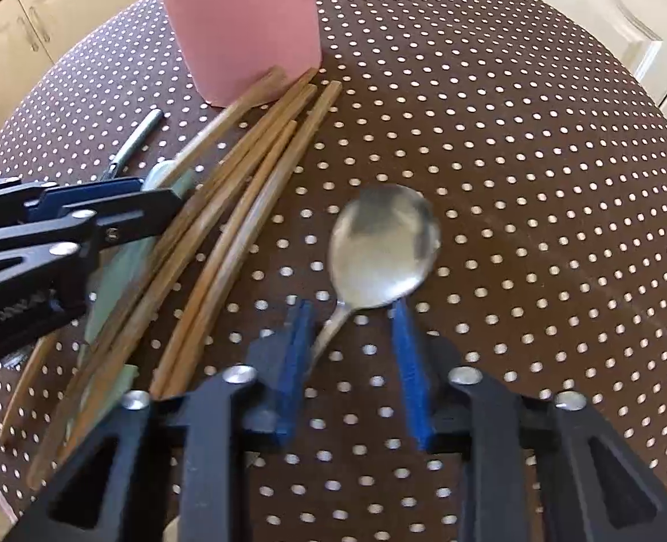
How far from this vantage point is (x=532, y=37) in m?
0.187

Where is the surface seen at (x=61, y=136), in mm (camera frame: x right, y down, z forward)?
(-192, -84, 178)

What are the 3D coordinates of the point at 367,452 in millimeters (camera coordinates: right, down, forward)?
(11, 64, 112)

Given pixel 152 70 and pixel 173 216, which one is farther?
pixel 152 70

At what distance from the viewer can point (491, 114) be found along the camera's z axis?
0.159 m

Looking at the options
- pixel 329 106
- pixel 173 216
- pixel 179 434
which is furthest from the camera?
pixel 329 106

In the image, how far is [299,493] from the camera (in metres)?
0.107

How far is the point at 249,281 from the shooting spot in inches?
5.36

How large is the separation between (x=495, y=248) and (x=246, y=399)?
110mm

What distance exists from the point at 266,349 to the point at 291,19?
5.66 inches

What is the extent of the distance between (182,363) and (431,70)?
0.637 feet

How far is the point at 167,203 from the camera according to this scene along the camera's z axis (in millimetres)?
126

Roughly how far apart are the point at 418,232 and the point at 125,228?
0.352ft

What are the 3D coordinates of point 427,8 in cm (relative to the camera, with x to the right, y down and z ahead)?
(6.8, -19.1, 20.0)

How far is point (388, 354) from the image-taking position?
0.123 meters

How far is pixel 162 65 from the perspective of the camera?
0.194 meters

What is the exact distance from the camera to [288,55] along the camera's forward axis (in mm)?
151

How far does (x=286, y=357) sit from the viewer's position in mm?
91

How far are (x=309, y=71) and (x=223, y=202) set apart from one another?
0.089m

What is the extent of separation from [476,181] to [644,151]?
13.3 centimetres

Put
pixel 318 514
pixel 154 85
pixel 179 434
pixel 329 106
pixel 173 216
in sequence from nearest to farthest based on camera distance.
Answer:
1. pixel 179 434
2. pixel 318 514
3. pixel 173 216
4. pixel 329 106
5. pixel 154 85

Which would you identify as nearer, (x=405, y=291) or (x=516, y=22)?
(x=405, y=291)

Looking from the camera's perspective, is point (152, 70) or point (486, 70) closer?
point (486, 70)
